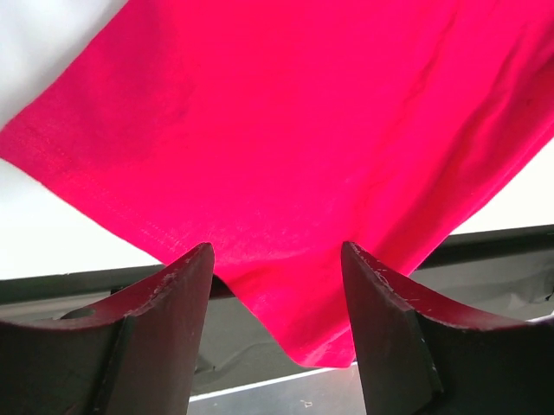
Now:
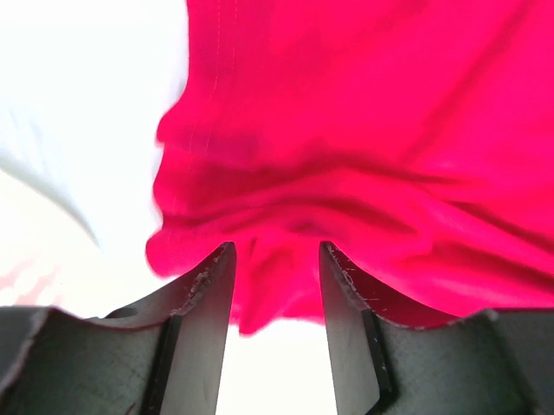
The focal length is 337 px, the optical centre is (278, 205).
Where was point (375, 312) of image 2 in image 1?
on the gripper
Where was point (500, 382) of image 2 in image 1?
on the gripper
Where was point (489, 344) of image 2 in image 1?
on the gripper
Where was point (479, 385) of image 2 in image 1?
on the gripper
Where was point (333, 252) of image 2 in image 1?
on the gripper
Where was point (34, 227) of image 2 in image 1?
out of view
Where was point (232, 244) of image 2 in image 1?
on the gripper
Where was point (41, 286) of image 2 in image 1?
out of view
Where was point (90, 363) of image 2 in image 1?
on the gripper
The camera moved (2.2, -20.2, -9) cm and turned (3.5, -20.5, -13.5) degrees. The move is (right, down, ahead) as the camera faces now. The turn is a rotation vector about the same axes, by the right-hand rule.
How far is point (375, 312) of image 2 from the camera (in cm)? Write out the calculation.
Match in image 1: it moves with the camera, so can't triangulate
Estimated depth ≈ 7.3 cm
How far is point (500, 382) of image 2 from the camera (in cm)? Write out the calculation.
Match in image 1: it moves with the camera, so can't triangulate
Estimated depth ≈ 3.4 cm
